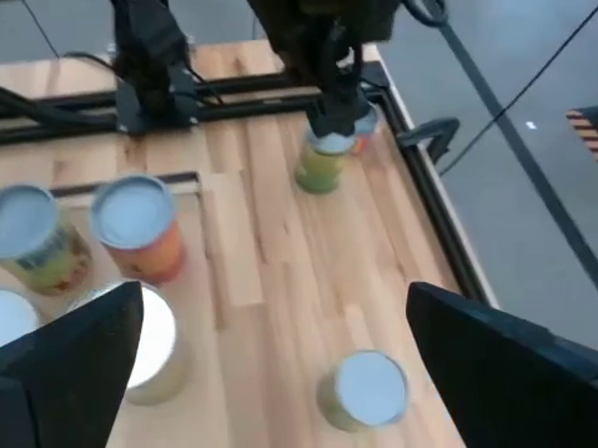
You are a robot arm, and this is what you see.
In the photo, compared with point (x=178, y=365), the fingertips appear higher.
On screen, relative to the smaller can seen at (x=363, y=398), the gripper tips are higher.
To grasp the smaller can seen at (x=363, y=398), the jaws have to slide right.
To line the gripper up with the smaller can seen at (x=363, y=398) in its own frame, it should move 10.0 centimetres right and 22.2 centimetres down.
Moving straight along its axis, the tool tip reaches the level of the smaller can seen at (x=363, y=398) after 19.5 centimetres.
